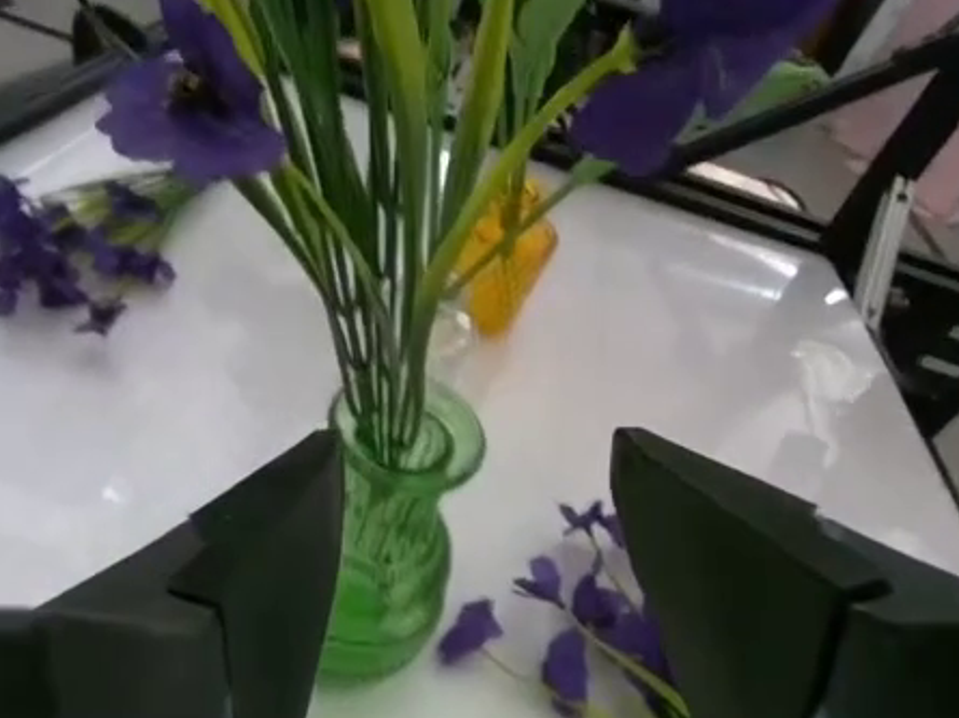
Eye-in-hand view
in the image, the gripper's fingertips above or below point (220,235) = Below.
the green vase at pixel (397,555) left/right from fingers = Left: 1.5 cm.
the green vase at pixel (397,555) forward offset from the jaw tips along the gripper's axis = 10.3 cm.
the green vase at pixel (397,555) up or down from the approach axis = Down.
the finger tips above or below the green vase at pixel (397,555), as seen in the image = Above.
